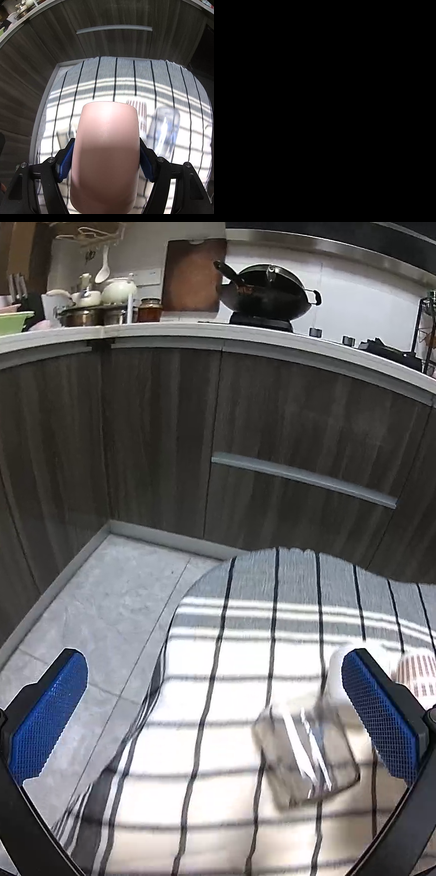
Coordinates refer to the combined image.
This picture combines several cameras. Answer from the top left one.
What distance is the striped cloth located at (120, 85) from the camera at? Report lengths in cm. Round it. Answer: Close to 30 cm.
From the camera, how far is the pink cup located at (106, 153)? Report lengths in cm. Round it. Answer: It's roughly 7 cm from the lens.
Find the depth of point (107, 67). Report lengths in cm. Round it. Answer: About 34 cm from the camera.
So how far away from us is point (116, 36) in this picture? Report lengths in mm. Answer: The depth is 656 mm.
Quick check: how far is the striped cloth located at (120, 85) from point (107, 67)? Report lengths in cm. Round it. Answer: It's about 9 cm.
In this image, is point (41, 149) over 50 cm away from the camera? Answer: nope
